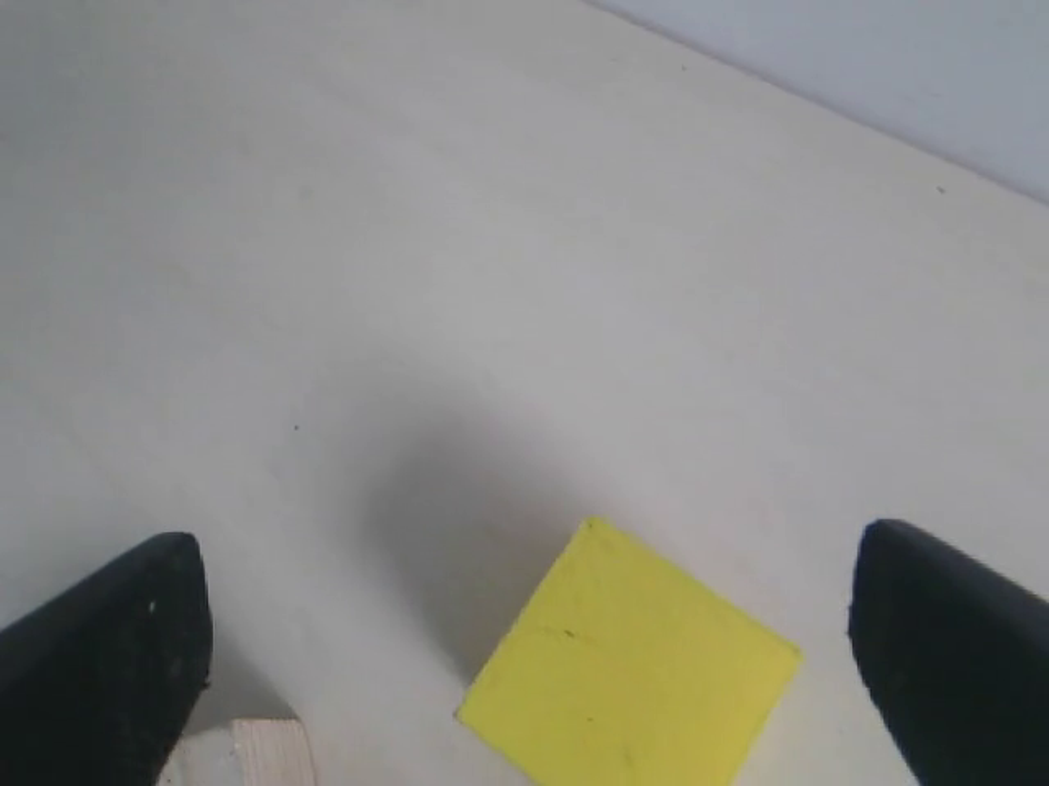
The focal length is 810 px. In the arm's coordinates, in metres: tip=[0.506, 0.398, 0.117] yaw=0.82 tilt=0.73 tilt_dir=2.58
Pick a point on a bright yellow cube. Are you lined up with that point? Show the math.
Bright yellow cube: pixel (631, 678)
Spot straight below the gripper: (580, 617)
Gap right in the image: about 0.013 m
Gap up in the image: about -0.014 m
Image right, in the arm's axes = (cos(yaw), sin(yaw)) = (cos(0.82), sin(0.82)) = (0.682, 0.731)
Image up, in the arm's axes = (-sin(yaw), cos(yaw)) = (-0.731, 0.682)
Move = gap right * image right + gap up * image up = 0.013 * (0.682, 0.731) + (-0.014) * (-0.731, 0.682) = (0.019, 0.000) m
New position = tip + move = (0.506, 0.398) + (0.019, 0.000) = (0.525, 0.398) m
Distance to move = sqrt(0.019^2 + 0.000^2) = 0.019 m
Lined up (within 0.02 m)? 0.019 < 0.02, so yes
